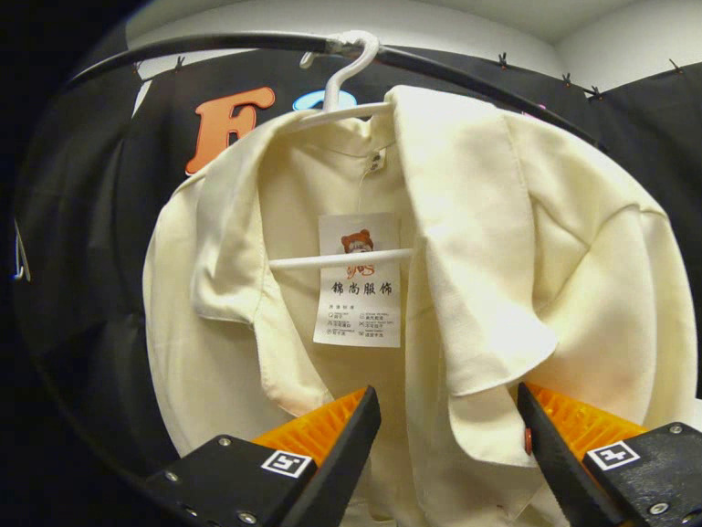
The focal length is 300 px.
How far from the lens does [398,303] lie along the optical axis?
0.543 feet

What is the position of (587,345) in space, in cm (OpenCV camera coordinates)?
(10.1, 4.4, 9.3)

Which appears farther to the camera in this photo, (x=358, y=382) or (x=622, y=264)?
(x=358, y=382)

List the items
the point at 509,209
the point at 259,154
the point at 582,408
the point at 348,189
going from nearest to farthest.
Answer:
the point at 582,408
the point at 509,209
the point at 259,154
the point at 348,189

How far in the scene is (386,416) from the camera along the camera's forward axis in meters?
0.171

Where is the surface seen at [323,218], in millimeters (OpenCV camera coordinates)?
(-19, -32, 189)

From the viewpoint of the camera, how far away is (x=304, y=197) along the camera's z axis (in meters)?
0.193

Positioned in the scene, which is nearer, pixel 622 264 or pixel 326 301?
pixel 622 264

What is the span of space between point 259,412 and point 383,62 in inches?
12.44

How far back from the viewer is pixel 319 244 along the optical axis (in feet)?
0.621

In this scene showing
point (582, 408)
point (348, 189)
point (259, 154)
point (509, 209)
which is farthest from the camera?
point (348, 189)

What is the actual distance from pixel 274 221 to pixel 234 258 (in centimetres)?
4.3

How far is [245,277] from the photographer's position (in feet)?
0.523

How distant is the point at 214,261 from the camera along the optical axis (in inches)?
6.25

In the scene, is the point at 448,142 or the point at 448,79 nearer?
the point at 448,142

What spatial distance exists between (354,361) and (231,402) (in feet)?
0.343

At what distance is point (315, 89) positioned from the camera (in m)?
0.819

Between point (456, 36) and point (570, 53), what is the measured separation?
97.9 cm

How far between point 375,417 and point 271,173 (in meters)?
0.175

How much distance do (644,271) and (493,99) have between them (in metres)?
0.256

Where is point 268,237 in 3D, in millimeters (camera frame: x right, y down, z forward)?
(-55, -19, 186)

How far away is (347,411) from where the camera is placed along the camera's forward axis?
0.402ft

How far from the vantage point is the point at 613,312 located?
8.7 cm
